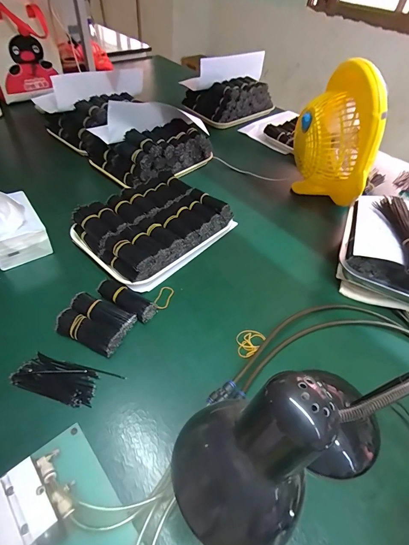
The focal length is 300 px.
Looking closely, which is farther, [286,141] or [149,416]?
[286,141]

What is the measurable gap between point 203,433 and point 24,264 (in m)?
0.488

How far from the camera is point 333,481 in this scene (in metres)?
0.369

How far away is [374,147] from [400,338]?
0.380m

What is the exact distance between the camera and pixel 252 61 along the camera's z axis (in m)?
1.028

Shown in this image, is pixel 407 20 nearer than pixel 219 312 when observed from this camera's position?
No

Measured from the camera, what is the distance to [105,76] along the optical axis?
2.607 ft

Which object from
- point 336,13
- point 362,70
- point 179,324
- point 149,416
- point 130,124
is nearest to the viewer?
point 149,416

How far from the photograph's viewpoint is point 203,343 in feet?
1.603

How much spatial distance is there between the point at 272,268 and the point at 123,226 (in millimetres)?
310

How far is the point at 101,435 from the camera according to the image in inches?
14.97

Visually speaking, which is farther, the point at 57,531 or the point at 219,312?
the point at 219,312

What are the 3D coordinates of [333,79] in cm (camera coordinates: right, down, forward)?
(29.5, -44.2, 68.2)

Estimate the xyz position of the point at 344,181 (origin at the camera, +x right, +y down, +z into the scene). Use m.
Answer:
(0.325, -0.211, 0.690)

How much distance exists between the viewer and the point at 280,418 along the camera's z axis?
0.192 meters

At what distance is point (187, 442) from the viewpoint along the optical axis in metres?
0.254

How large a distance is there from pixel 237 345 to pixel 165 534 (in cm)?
25.5

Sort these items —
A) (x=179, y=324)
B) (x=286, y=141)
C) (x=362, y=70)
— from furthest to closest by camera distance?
(x=286, y=141)
(x=362, y=70)
(x=179, y=324)

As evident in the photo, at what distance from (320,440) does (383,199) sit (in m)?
0.561

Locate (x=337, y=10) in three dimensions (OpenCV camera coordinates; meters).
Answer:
(0.941, -1.847, 2.101)

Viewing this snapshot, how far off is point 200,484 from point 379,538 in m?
0.260

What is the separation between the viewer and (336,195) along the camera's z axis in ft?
2.434

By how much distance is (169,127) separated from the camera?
80.6cm
